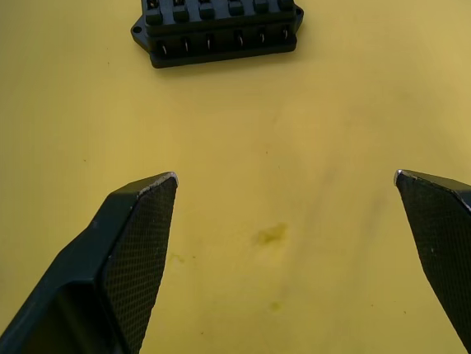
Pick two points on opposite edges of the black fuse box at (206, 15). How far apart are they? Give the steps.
Real span ≈ 10.4 cm
Edges: (133, 25), (295, 5)
Span in the image = √((295 - 133)² + (25 - 5)²) = 163 px
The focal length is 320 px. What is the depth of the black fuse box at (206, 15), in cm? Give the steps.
Distance = focal length · real span / span in the image = 320 · 10.4 / 163 = 20.4 cm
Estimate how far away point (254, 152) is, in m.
0.183
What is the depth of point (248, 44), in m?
0.206
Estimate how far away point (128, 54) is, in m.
0.204
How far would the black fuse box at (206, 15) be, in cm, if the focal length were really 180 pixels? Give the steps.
Distance = focal length · real span / span in the image = 180 · 10.4 / 163 = 11.5 cm
